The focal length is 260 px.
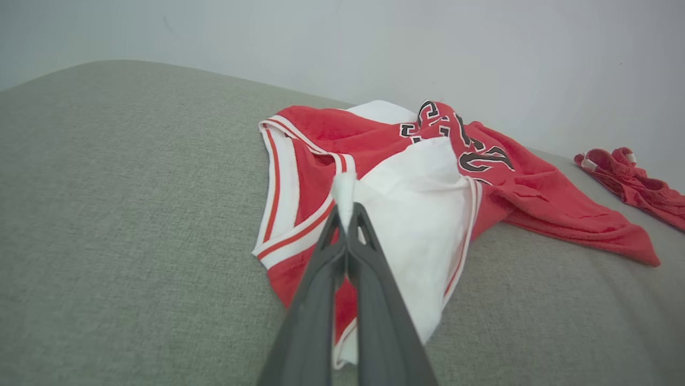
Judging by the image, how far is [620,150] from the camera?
1.269ft

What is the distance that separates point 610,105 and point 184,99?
0.91 meters

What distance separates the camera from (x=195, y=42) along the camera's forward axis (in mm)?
479

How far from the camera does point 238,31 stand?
0.47 metres

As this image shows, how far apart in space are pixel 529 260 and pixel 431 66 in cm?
46.6

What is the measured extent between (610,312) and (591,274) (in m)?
0.03

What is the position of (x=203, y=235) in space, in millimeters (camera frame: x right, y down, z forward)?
(-85, 20, 153)

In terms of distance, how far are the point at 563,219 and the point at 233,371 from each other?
278 mm

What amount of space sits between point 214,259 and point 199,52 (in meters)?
0.52

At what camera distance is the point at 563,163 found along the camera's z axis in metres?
0.44

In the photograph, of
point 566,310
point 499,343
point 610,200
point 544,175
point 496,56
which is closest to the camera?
point 499,343

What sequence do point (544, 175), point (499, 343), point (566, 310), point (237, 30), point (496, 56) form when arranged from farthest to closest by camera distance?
1. point (496, 56)
2. point (237, 30)
3. point (544, 175)
4. point (566, 310)
5. point (499, 343)

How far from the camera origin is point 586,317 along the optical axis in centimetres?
18.2

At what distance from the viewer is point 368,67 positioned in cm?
52.6

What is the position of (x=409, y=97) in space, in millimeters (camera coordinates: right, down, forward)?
(147, -233, 567)

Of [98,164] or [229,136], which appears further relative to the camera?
[229,136]

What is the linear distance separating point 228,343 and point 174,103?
9.69 inches

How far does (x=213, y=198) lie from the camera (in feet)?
0.57

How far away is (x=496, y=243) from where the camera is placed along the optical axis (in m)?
0.21

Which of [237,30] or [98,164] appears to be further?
[237,30]

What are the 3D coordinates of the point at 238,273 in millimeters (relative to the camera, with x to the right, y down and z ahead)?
(-59, 40, 144)

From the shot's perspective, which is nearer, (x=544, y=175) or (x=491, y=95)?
(x=544, y=175)

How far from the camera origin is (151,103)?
0.25 m
